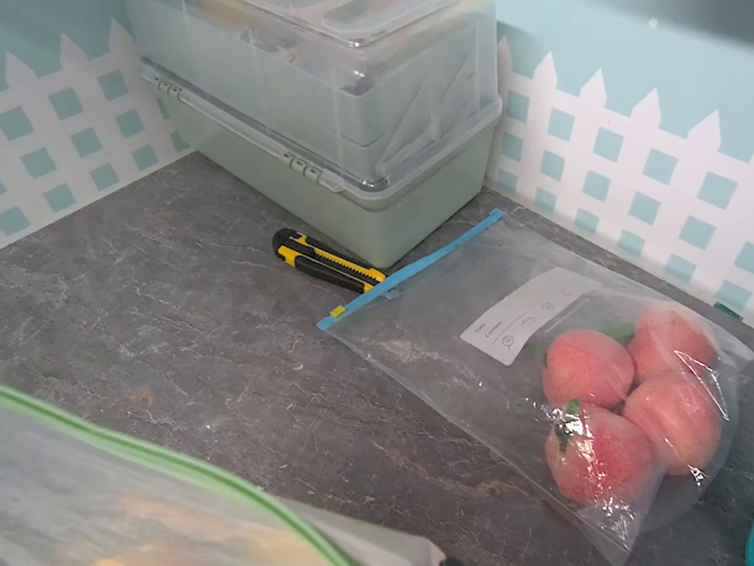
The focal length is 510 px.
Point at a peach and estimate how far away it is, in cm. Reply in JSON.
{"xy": [588, 374], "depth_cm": 41.6}
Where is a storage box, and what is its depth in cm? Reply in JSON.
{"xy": [325, 55], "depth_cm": 43.2}
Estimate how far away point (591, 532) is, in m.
0.371
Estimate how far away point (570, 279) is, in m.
0.479
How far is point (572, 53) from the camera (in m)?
0.542
